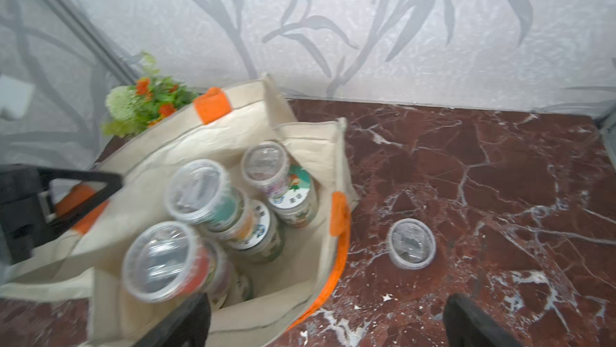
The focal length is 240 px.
Question: Does the end effector have to travel left to line up with the orange strap @ (213, 105)?
Answer: yes

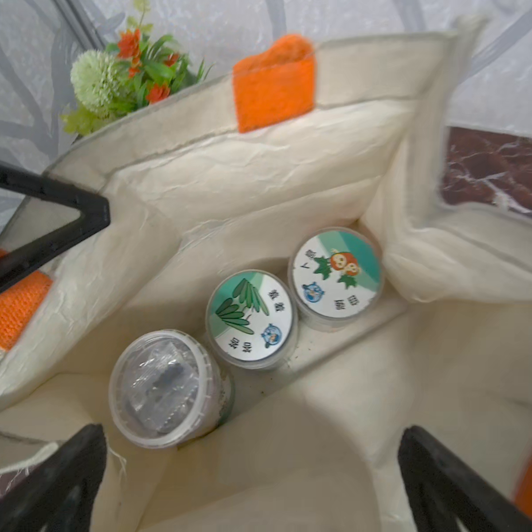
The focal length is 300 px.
Question: Does the end effector have to travel left to line up with the canvas bag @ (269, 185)?
Answer: no

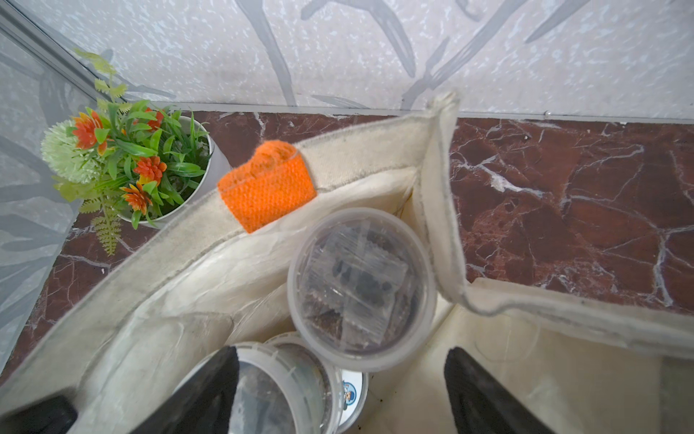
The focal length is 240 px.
Question: Does the end effector have to travel left to line up with the orange strap?
Answer: yes

